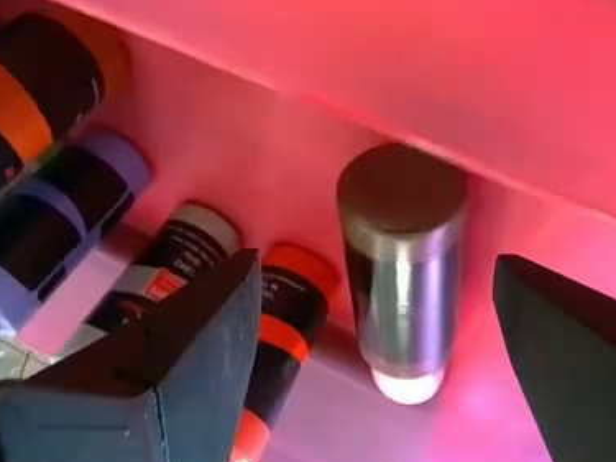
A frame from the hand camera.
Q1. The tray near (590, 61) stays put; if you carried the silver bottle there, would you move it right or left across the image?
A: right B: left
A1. A

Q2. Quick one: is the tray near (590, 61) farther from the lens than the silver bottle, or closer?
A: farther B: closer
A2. B

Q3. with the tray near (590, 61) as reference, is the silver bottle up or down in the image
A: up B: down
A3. B

